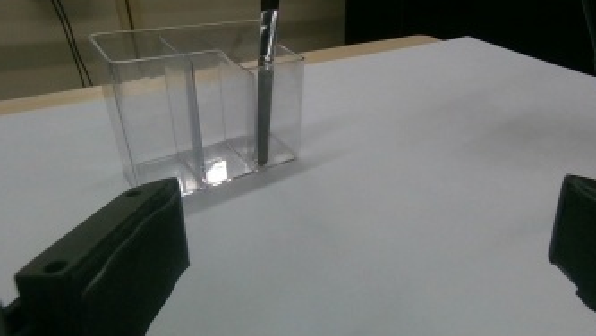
real distance pixel (2, 61) to pixel (229, 290): 52.9 in.
pixel (272, 193) distance from viewpoint: 11.3 in.
closer one (pixel (578, 43), the grey makeup brush near (265, 67)): The grey makeup brush near (265, 67).
